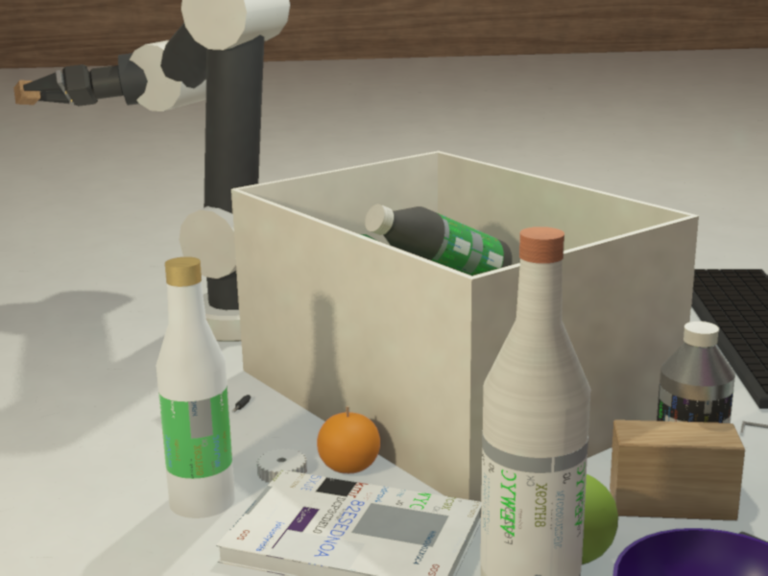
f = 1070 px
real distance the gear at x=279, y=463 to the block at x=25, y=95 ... 68.6 centimetres.
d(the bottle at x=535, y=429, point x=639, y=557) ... 16.3 centimetres.
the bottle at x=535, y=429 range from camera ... 73.2 centimetres.
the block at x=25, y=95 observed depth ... 140.9 centimetres.
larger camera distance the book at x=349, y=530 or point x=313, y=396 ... Point x=313, y=396.
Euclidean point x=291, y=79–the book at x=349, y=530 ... 271.2 centimetres.
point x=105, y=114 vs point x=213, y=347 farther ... Point x=105, y=114.
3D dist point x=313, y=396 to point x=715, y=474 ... 42.4 centimetres.
